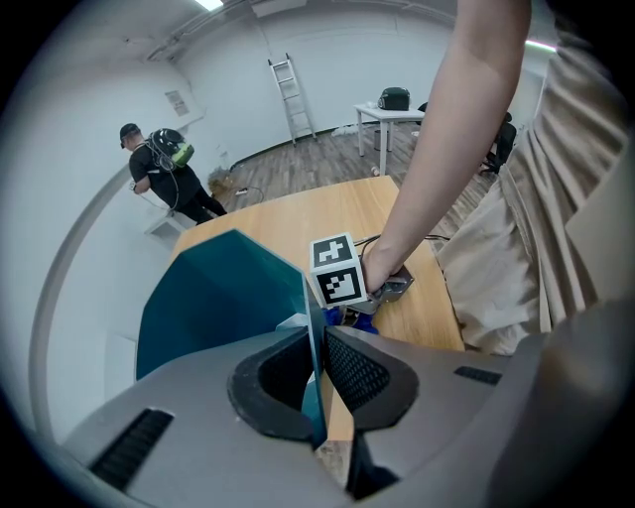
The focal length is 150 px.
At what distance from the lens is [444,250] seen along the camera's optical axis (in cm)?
33.5

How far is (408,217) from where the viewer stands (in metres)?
0.175

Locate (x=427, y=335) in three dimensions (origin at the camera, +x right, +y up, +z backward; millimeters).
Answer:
(260, -197, -290)

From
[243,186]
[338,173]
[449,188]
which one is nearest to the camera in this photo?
[449,188]

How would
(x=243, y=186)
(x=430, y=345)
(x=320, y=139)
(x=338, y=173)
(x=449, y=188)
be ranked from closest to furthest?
(x=449, y=188)
(x=430, y=345)
(x=338, y=173)
(x=243, y=186)
(x=320, y=139)

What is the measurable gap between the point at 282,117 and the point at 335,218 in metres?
3.749

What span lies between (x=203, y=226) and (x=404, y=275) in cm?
93.3

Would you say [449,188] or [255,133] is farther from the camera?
[255,133]

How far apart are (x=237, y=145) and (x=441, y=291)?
14.544 feet

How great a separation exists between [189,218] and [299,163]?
7.024 ft

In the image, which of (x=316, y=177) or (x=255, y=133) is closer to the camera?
(x=316, y=177)

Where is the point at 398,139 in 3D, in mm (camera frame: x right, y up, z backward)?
(1579, 2299, -2360)

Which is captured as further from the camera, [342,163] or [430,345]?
[342,163]

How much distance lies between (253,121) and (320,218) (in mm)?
3812

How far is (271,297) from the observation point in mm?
233

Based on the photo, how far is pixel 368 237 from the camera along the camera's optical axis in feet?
1.528

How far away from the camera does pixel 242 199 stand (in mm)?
2287

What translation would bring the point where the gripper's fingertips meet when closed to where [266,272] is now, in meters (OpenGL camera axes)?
(-0.078, 0.029, -0.083)

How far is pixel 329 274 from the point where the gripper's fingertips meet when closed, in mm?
84

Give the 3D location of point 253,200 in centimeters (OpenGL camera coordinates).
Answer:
(-103.0, 84.1, -217.8)

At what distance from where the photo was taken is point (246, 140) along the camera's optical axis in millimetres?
2885

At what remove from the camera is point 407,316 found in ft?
1.068

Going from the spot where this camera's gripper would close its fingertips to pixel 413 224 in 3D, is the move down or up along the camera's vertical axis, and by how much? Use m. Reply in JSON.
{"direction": "up", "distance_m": 0.092}

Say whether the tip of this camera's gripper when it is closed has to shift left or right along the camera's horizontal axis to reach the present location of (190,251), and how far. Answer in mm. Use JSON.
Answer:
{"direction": "left", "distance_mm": 158}

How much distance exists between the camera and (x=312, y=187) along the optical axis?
2.025 meters

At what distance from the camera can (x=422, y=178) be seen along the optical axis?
0.148 metres

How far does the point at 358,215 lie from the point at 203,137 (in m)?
3.924
